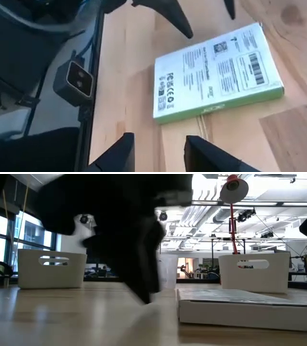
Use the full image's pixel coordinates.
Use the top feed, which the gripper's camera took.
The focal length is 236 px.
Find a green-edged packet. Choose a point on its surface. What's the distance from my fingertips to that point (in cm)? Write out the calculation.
Where the fingertips would meet: pixel (163, 142), depth ≈ 10.9 cm
Green-edged packet: pixel (216, 72), depth ≈ 22.6 cm
Forward = object depth - fingertip depth = 22.6 - 10.9 = 11.7 cm
Right of the fingertips ≈ 6.3 cm
Down from the fingertips ≈ -4.7 cm
Total distance = √(forward² + right² + down²) = √(11.7² + 6.3² + (-4.7)²) = 14.1 cm
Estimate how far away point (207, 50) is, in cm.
24.9
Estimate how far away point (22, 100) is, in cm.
235.3
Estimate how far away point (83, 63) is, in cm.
35.7
